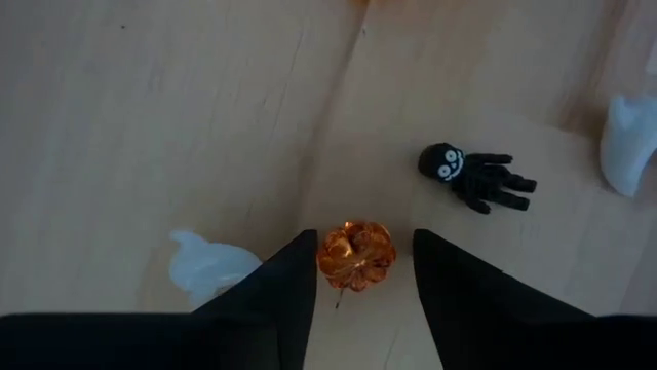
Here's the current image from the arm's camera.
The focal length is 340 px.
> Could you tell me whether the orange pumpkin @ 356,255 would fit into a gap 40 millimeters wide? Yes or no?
Yes.
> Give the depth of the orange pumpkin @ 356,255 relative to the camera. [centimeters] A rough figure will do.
It's about 10 centimeters away.
